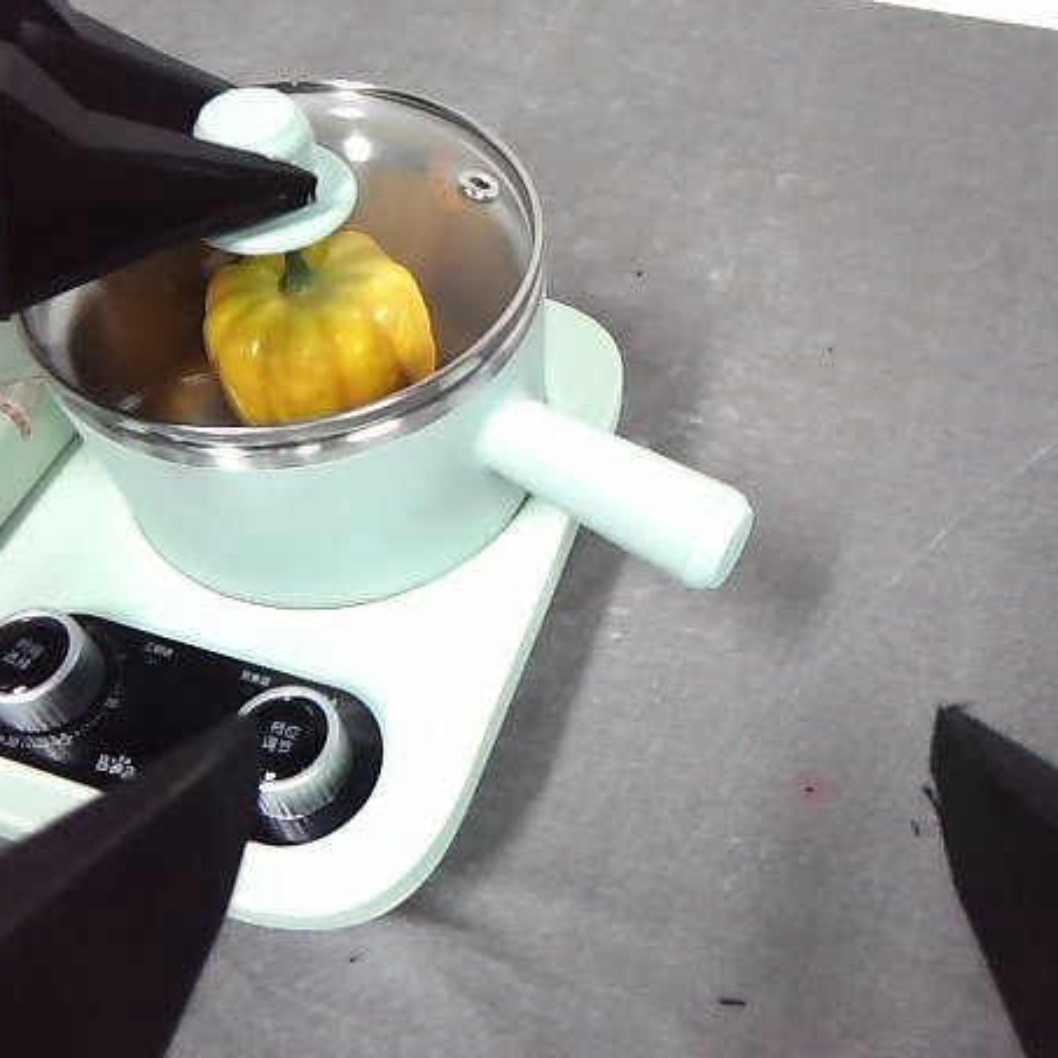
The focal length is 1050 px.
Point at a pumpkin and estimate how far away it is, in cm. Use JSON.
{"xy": [314, 325], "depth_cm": 36.2}
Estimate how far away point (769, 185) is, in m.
0.578
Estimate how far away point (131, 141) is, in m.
0.257
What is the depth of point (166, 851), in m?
0.100
